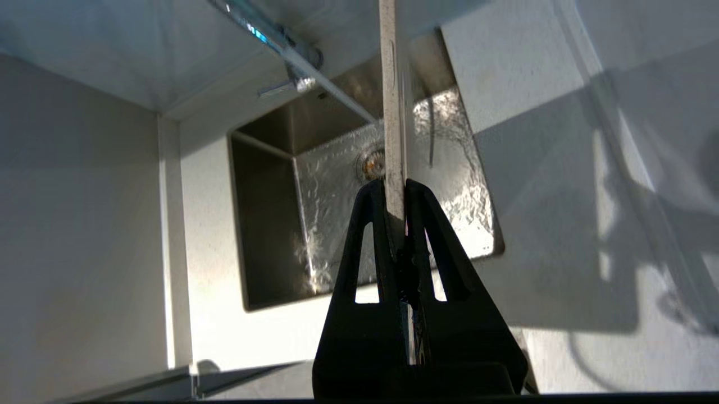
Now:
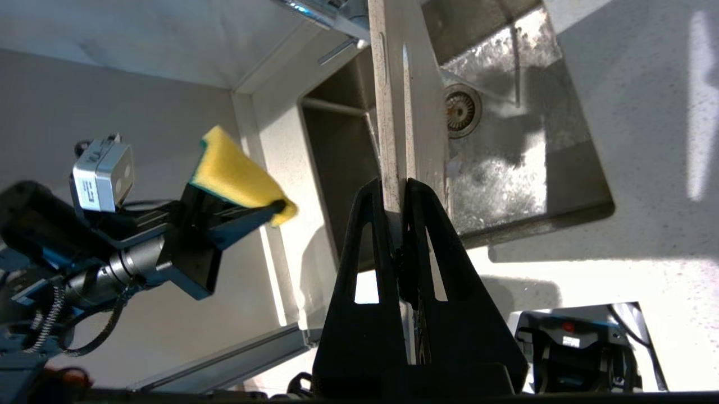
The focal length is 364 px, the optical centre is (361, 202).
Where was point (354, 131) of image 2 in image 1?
[279, 173]
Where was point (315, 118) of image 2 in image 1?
[243, 153]
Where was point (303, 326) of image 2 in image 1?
[194, 372]
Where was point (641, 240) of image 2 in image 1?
[524, 277]
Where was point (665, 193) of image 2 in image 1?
[541, 237]
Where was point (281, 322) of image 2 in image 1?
[170, 364]
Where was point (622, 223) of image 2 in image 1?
[510, 261]
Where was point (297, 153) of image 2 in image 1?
[219, 183]
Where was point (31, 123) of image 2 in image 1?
out of view
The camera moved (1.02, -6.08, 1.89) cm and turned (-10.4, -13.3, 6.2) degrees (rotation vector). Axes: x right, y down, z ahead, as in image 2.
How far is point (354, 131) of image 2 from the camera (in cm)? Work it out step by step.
In image 1: (279, 173)
Lens distortion: small
Corrected for the turn = (279, 173) rotated by (10.4, 13.3, -6.2) degrees = (358, 111)
Disparity in y = 111 - 131 = -20 px
Pixels from centre = 111 - 202 = -91 px
Depth = (focal length × move down - pixels from centre × move ahead) / disparity = (364 × (-6.08) - (-91) × 1.89) / (-20) = (-2213.12 - (-171.99)) / (-20) = -2041.13 / (-20) = 102.1 cm
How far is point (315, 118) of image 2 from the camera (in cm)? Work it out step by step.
In image 1: (243, 153)
Lens distortion: small
Corrected for the turn = (243, 153) rotated by (10.4, 13.3, -6.2) degrees = (321, 96)
Disparity in y = 96 - 118 = -22 px
Pixels from centre = 96 - 202 = -106 px
Depth = (focal length × move down - pixels from centre × move ahead) / disparity = (364 × (-6.08) - (-106) × 1.89) / (-22) = (-2213.12 - (-200.34)) / (-22) = -2012.78 / (-22) = 91.5 cm
